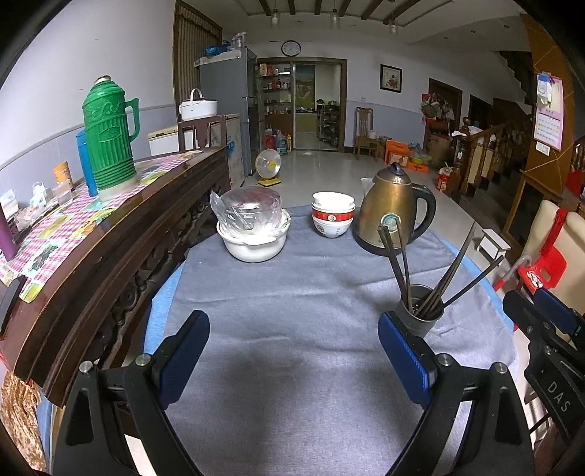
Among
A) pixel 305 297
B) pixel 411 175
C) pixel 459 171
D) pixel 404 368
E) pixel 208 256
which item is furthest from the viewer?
pixel 411 175

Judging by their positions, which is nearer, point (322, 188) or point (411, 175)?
point (322, 188)

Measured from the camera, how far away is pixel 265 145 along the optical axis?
11.966 ft

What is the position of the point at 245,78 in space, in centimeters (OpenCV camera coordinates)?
(-55.6, -207.0, 206.6)

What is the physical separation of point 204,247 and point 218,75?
2.663 m

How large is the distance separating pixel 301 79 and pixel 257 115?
6.114 feet

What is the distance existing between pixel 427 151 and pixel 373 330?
5.021m

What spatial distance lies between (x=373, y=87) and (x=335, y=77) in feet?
2.680

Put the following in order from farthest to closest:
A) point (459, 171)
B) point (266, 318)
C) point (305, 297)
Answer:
1. point (459, 171)
2. point (305, 297)
3. point (266, 318)

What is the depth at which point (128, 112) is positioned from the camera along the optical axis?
3.772 feet

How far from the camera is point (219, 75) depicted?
6.641ft

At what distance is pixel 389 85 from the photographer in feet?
10.830

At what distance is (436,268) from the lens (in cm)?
51.9

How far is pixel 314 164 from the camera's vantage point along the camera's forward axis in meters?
3.412

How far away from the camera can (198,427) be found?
0.237 m

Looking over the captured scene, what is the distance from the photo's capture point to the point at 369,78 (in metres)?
3.286

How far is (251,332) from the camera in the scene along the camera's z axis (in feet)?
1.273

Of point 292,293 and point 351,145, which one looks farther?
point 351,145

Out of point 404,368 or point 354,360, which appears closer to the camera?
point 404,368

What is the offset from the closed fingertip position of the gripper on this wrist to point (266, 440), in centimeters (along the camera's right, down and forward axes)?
(-3.6, 23.1, 10.2)

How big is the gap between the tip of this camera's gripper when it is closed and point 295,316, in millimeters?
302

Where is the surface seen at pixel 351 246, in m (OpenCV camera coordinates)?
(0.164, -0.014, 0.600)

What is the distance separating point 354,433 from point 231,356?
0.236 m

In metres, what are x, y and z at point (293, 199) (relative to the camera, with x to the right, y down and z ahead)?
(0.019, -0.542, 2.313)

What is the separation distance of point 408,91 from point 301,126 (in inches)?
98.75

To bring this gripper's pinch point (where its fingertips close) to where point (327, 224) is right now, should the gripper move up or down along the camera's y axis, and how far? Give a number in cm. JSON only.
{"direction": "up", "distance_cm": 10.6}

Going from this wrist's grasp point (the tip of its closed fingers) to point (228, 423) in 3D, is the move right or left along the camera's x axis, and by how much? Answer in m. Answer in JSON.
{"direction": "left", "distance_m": 0.093}
